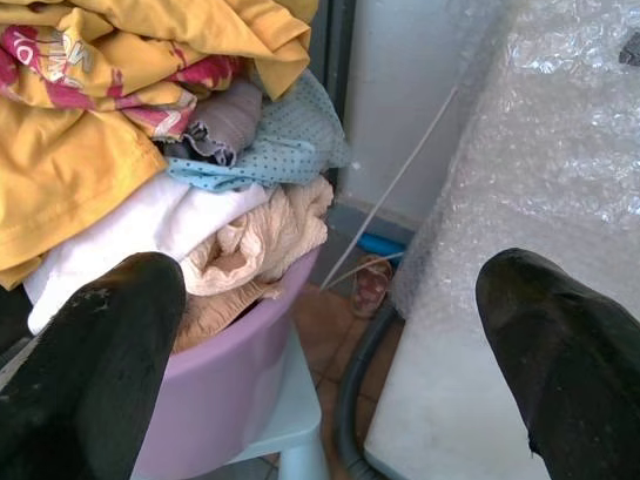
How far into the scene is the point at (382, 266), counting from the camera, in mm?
I'd estimate 1033 millimeters.
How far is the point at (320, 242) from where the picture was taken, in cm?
35.6 centimeters.
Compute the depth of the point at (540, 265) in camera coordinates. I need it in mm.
91 millimeters from the camera.
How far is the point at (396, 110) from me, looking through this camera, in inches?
About 38.2 inches from the camera.
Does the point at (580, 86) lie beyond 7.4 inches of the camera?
yes
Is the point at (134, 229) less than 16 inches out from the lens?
yes
